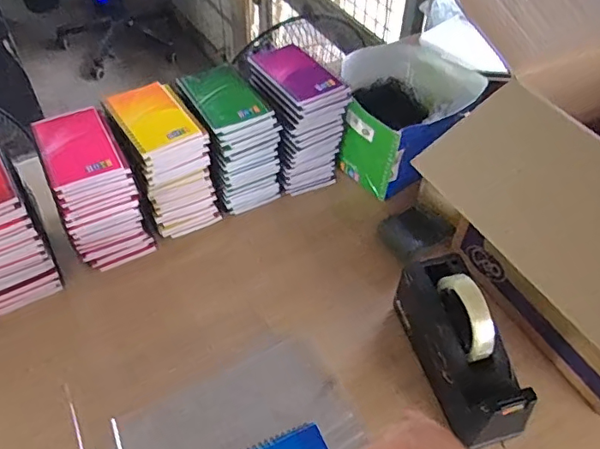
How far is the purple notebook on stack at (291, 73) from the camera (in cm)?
73.7
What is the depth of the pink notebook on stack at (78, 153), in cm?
63.4
